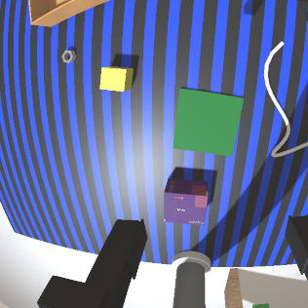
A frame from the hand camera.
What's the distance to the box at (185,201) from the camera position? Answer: 33.1 cm
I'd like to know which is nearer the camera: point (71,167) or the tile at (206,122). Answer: the tile at (206,122)
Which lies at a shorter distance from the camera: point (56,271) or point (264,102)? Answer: point (264,102)
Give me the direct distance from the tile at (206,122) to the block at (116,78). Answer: 14.5 cm
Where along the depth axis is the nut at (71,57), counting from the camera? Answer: 31.2 cm
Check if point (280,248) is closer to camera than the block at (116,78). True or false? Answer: false
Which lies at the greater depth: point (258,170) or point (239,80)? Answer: point (258,170)
